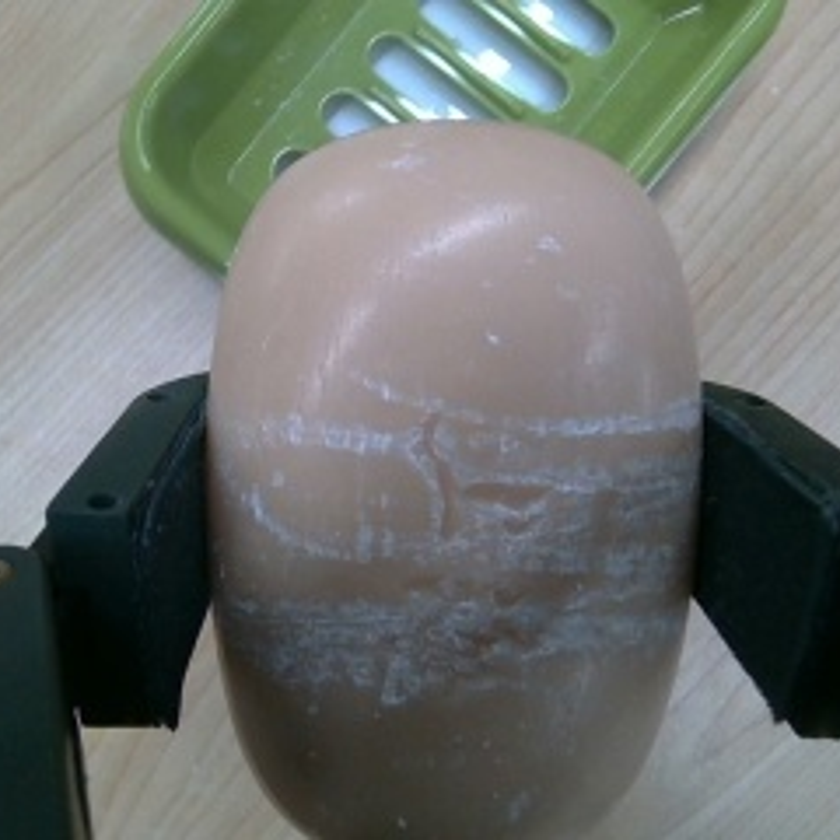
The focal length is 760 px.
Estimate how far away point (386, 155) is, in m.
0.071
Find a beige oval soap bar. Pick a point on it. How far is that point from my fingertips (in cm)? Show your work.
Where the fingertips would meet: pixel (432, 470), depth ≈ 11.4 cm
Beige oval soap bar: pixel (456, 411), depth ≈ 6.6 cm
Forward = object depth - fingertip depth = 6.6 - 11.4 = -4.8 cm
Right of the fingertips ≈ -0.2 cm
Down from the fingertips ≈ -0.8 cm
Straight-line distance = √(forward² + right² + down²) = √((-4.8)² + (-0.2)² + (-0.8)²) = 4.9 cm
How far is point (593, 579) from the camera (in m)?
0.070
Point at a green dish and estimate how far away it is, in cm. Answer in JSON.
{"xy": [278, 75], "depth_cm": 16.6}
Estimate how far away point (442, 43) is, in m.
0.172
